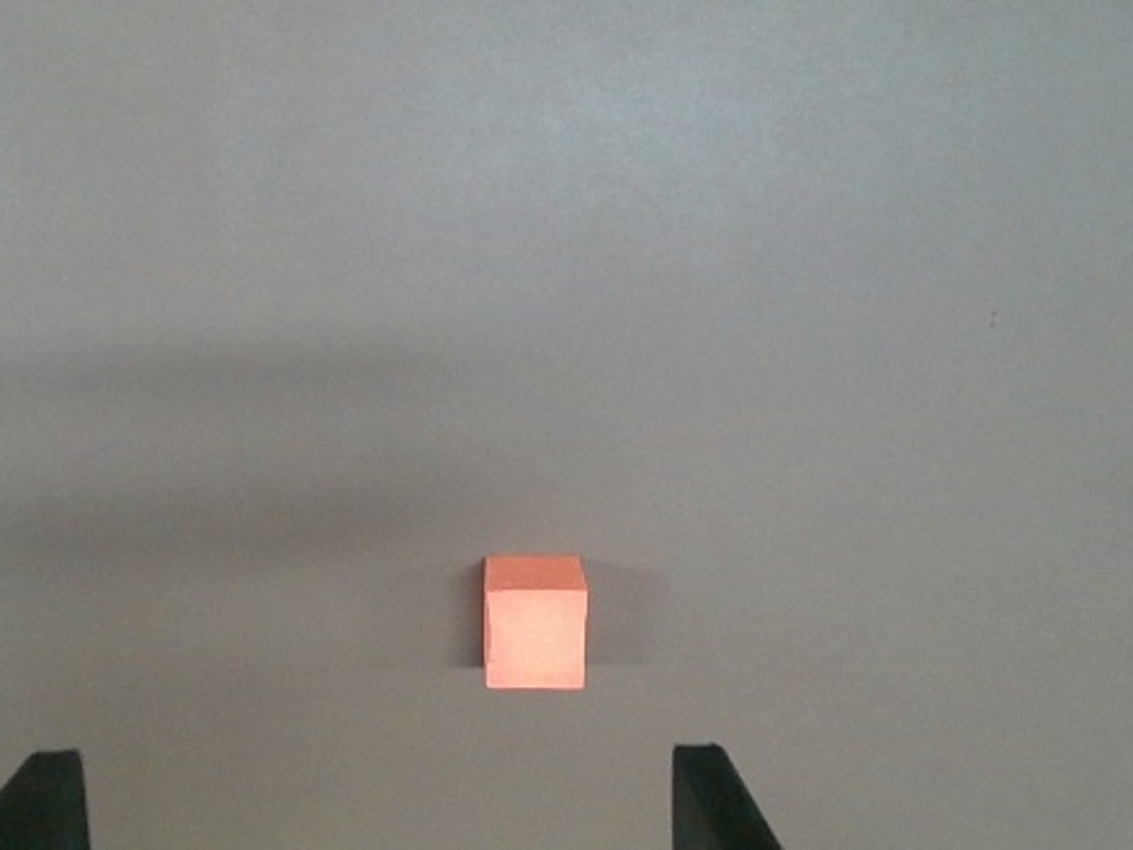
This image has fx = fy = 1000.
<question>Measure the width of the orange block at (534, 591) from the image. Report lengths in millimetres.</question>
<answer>59</answer>
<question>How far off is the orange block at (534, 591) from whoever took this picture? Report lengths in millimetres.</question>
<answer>588</answer>
